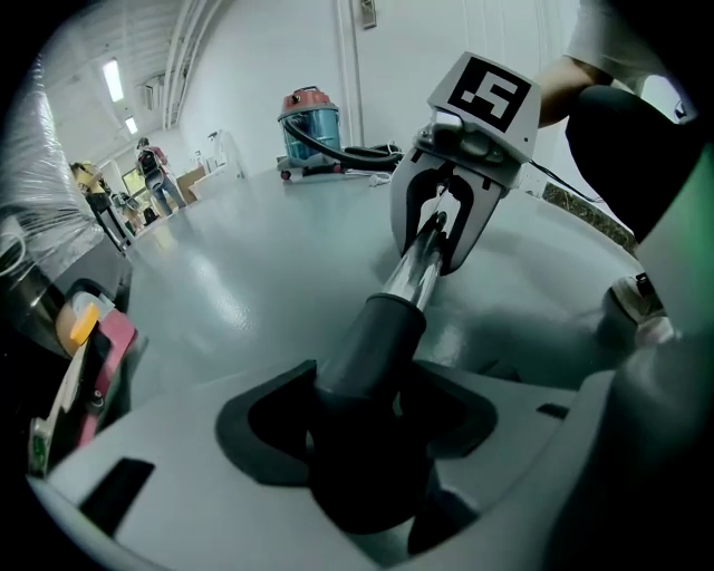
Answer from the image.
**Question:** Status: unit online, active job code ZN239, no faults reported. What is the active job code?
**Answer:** The active job code is ZN239.

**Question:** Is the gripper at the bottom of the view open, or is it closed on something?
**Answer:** It is closed around the black part of the tube.

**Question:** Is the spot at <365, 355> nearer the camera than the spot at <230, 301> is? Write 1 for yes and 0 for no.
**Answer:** 1

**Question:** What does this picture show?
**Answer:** It shows two grippers holding a black and silver tube above a shiny floor, with a red and blue canister vacuum by the wall behind.

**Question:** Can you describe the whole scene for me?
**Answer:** A wide-angle view shows a room with a shiny grey-green floor and white walls, where two grippers are at either end of a black and silver tube. A red and blue canister vacuum with a black hose stands by the wall, and a person is partly visible on the right. Another person stands in the background on the left, near something wrapped in clear plastic.

